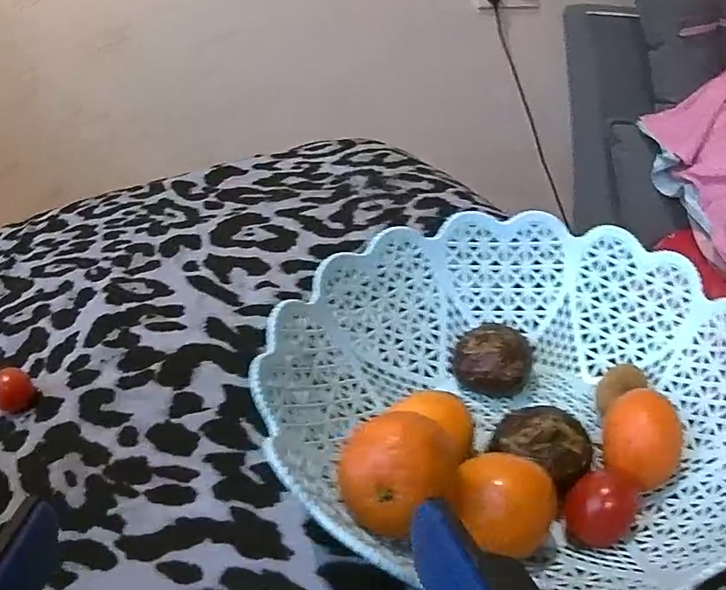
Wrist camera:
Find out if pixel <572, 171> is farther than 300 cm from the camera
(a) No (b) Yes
(a) No
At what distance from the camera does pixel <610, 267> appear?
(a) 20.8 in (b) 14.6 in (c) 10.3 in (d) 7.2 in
(c) 10.3 in
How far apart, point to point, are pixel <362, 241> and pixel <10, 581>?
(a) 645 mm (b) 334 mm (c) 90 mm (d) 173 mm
(b) 334 mm
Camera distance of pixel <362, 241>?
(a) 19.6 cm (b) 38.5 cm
(b) 38.5 cm
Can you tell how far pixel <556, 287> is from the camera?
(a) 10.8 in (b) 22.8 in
(a) 10.8 in
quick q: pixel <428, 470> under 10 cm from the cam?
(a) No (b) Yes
(a) No
